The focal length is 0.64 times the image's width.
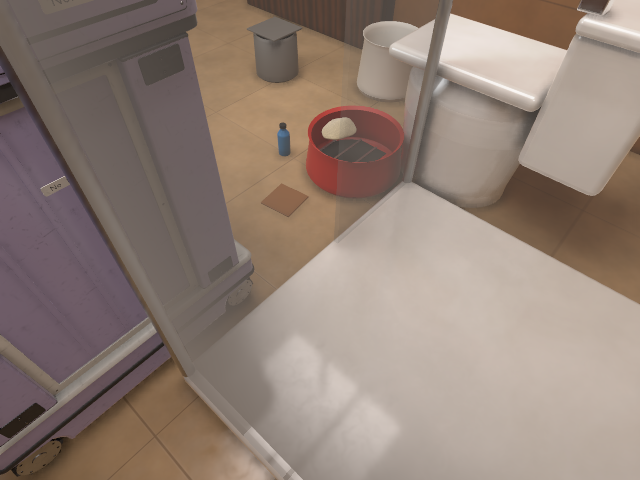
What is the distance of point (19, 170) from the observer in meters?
0.604

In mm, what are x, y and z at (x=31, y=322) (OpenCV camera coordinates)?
(-519, 148, 755)

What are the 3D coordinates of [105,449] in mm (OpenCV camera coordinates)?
(-514, 502, 1006)

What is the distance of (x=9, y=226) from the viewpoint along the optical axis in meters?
0.637

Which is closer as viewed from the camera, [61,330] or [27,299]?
[27,299]

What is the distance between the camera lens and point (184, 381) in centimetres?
111.6

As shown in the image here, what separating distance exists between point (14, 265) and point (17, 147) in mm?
201

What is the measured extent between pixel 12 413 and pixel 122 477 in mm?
303

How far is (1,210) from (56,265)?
14.6 cm

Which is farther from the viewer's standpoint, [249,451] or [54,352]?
[249,451]

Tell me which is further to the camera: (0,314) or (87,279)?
(87,279)

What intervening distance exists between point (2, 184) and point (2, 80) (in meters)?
0.157

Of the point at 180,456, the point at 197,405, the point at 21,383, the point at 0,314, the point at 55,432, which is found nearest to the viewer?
the point at 0,314

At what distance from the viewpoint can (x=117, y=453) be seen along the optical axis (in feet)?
3.283

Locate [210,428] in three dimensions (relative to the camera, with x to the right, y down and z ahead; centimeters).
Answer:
(-27.1, 46.7, 103.9)

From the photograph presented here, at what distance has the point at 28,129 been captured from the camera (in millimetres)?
588

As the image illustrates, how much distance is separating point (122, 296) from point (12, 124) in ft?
1.397

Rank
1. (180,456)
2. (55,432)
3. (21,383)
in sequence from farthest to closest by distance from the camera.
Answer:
(180,456), (55,432), (21,383)

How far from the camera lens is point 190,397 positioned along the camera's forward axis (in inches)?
42.86

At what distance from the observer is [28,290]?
717mm

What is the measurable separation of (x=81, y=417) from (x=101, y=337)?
0.699ft

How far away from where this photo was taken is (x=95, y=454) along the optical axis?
999 millimetres

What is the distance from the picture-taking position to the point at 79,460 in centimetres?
99.0
